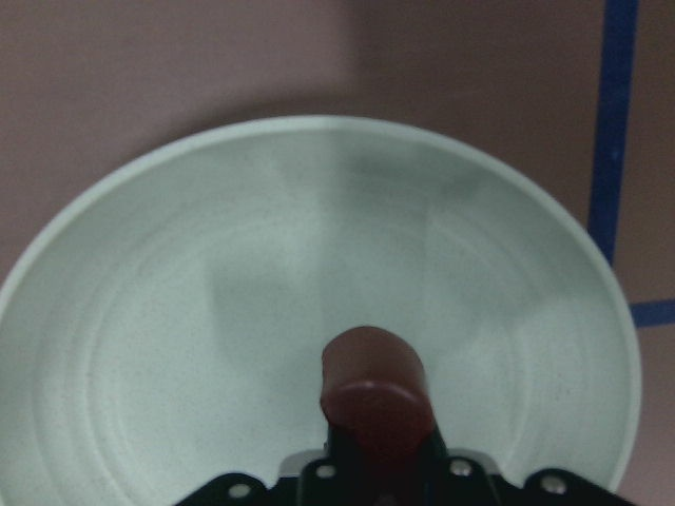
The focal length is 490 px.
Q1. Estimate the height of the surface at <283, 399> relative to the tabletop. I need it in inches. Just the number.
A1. 0.0

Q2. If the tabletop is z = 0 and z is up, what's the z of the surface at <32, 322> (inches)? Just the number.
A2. 0.8

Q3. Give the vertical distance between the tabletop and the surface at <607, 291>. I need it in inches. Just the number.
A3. 1.0

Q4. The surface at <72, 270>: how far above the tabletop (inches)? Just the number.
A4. 0.7

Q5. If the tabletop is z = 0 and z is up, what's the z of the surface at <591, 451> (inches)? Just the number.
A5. 0.8

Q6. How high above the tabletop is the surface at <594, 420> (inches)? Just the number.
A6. 0.7

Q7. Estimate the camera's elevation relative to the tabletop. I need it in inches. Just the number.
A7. 5.8

